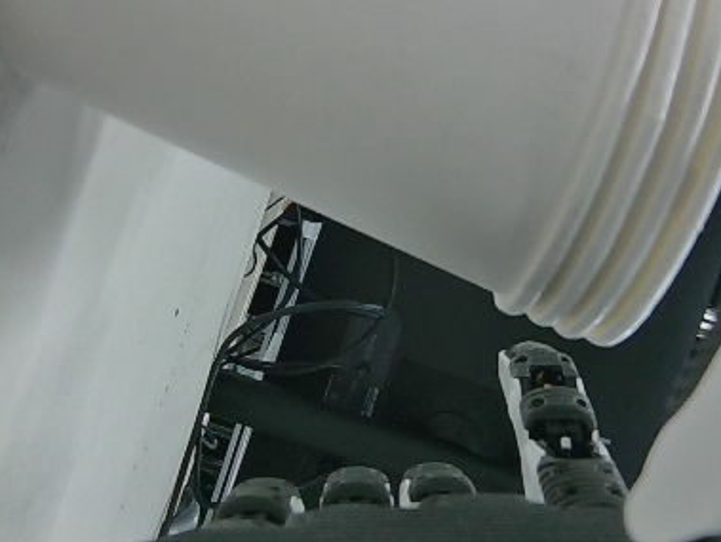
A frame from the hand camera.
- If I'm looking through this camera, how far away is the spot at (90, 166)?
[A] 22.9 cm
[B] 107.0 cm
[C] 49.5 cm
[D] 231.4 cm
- [A] 22.9 cm
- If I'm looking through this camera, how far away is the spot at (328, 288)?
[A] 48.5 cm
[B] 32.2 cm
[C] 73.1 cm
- [C] 73.1 cm
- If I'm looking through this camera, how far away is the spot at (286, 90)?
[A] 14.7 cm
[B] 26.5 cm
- [A] 14.7 cm
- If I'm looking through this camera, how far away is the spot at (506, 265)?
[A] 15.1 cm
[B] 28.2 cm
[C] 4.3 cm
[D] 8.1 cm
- [A] 15.1 cm
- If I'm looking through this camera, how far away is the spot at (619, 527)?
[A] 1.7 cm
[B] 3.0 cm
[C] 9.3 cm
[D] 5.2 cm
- [C] 9.3 cm
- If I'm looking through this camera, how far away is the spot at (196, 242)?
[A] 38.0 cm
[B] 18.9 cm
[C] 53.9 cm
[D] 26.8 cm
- [A] 38.0 cm
